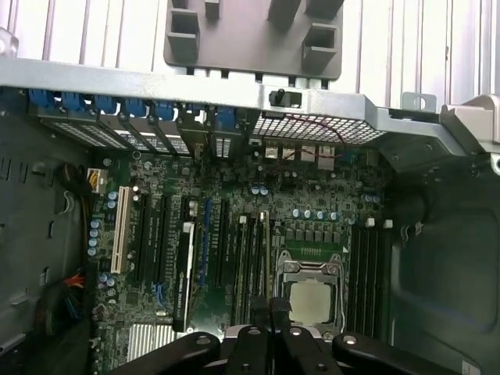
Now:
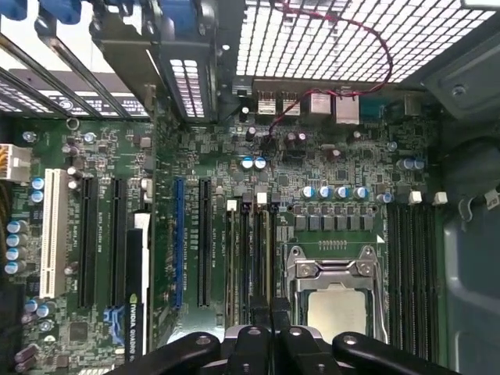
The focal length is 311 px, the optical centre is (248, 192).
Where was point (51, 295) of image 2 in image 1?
[118, 272]
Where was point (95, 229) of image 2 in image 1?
[148, 229]
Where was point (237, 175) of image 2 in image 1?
[248, 198]
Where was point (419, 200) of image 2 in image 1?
[373, 224]
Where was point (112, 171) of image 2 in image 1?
[161, 189]
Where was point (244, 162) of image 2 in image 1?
[252, 190]
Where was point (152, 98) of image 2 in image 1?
[200, 152]
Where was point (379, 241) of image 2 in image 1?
[344, 251]
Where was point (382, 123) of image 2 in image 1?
[353, 167]
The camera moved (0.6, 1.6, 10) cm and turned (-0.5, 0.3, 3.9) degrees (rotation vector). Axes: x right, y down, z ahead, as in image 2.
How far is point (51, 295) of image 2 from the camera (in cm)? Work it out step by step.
Match in image 1: (118, 272)
Lens distortion: small
Corrected for the turn = (118, 272) rotated by (0.5, -0.3, -3.9) degrees = (122, 278)
Disparity in x = 122 - 51 = 71 px
Pixels from centre = 122 - 248 = -126 px
Depth = (focal length * move right - pixels from centre * move ahead) / disparity = (311 * 0.6 - (-126) * 10) / 71 = (186.6 - (-1260)) / 71 = 1446.6 / 71 = 20.4 cm
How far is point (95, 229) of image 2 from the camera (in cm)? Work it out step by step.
Match in image 1: (148, 229)
Lens distortion: small
Corrected for the turn = (148, 229) rotated by (0.5, -0.3, -3.9) degrees = (149, 233)
Disparity in x = 149 - 95 = 54 px
Pixels from centre = 149 - 248 = -99 px
Depth = (focal length * move right - pixels from centre * move ahead) / disparity = (311 * 0.6 - (-99) * 10) / 54 = (186.6 - (-990)) / 54 = 1176.6 / 54 = 21.8 cm
